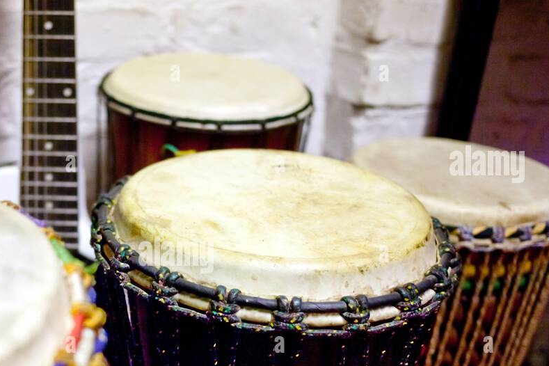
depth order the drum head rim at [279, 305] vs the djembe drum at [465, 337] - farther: djembe drum
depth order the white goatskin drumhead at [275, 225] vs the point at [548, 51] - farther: point at [548, 51]
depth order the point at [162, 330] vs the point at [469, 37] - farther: point at [469, 37]
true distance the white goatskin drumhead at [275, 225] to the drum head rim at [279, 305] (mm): 96
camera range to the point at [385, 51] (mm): 1308
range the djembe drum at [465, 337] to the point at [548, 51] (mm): 541
